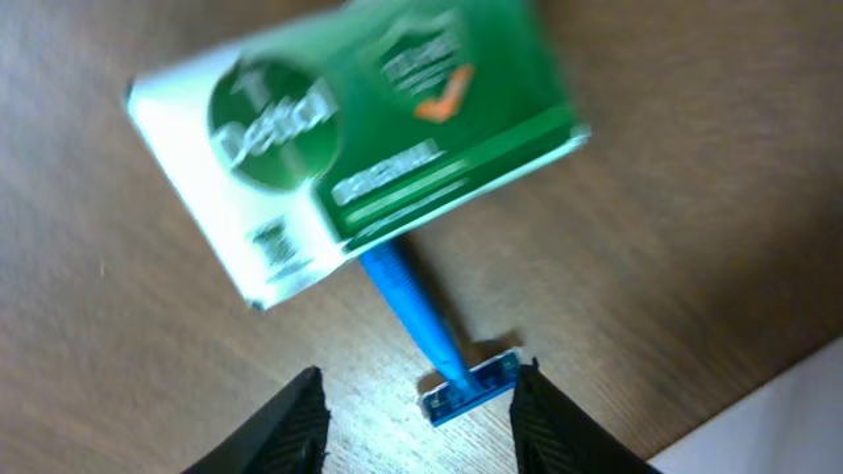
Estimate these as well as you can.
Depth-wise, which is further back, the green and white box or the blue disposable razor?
blue disposable razor

